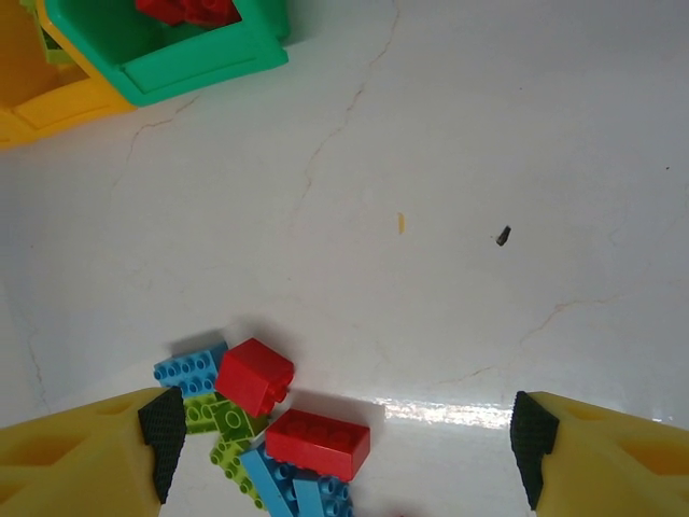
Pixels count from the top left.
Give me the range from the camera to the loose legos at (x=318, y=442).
10.6 inches
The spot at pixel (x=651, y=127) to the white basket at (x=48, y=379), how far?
not in this picture
